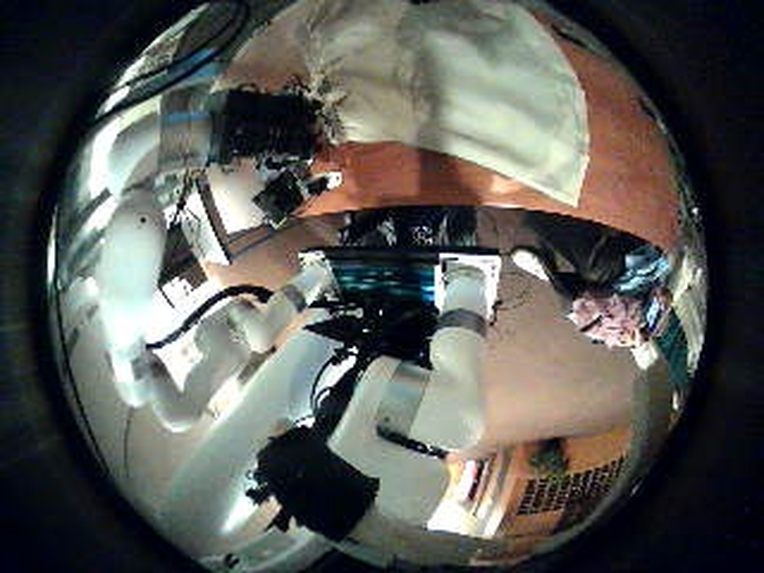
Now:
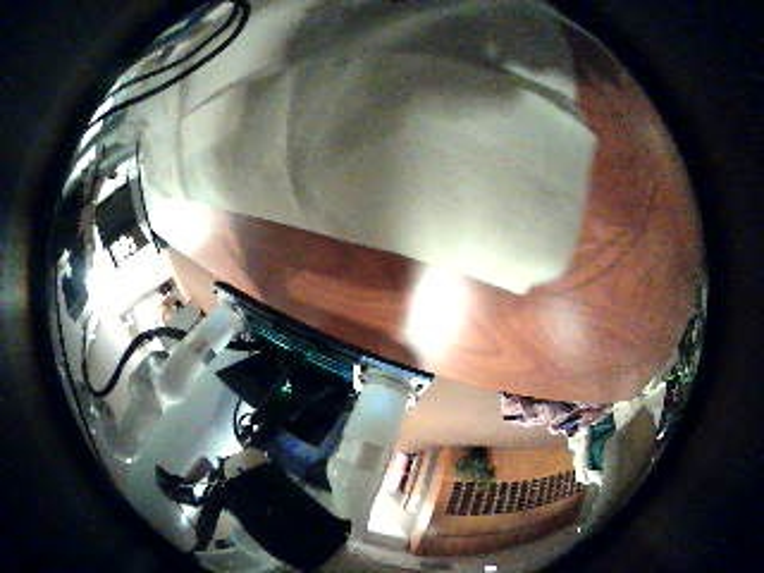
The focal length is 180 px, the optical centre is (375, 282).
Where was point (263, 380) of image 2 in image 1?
[349, 328]
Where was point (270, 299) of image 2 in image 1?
[376, 198]
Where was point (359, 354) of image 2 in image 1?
[438, 253]
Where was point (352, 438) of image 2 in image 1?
[448, 312]
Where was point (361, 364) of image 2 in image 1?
[441, 262]
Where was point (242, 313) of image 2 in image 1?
[328, 266]
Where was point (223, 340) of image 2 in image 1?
[313, 291]
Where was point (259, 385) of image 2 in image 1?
[345, 331]
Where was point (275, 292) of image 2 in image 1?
[381, 187]
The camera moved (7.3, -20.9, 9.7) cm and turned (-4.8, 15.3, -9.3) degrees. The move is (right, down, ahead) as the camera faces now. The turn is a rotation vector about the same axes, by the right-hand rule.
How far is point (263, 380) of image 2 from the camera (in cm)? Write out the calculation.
In image 1: (349, 328)
Lens distortion: too large to triangulate
Depth: about 42.4 cm
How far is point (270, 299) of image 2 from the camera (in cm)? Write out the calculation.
In image 1: (376, 198)
Lens distortion: too large to triangulate
Depth: about 20.1 cm
